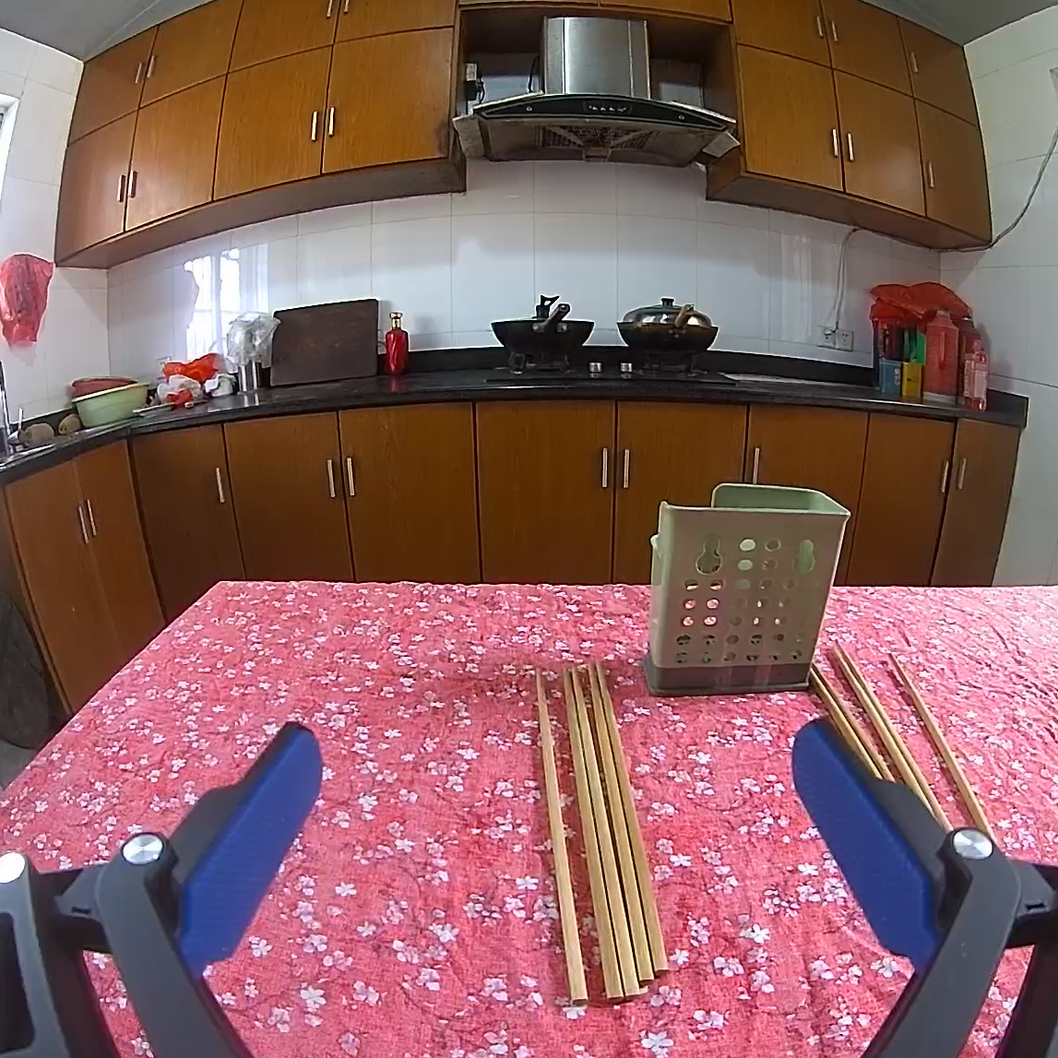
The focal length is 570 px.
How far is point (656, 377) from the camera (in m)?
1.596
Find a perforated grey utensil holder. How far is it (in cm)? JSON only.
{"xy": [744, 565], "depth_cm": 37.0}
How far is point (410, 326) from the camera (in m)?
1.883
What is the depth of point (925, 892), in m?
0.057
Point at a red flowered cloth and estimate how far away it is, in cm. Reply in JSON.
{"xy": [396, 978], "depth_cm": 19.5}
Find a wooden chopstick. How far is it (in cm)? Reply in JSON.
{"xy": [544, 719], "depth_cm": 37.7}
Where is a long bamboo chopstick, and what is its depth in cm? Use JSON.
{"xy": [632, 815], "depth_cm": 29.2}
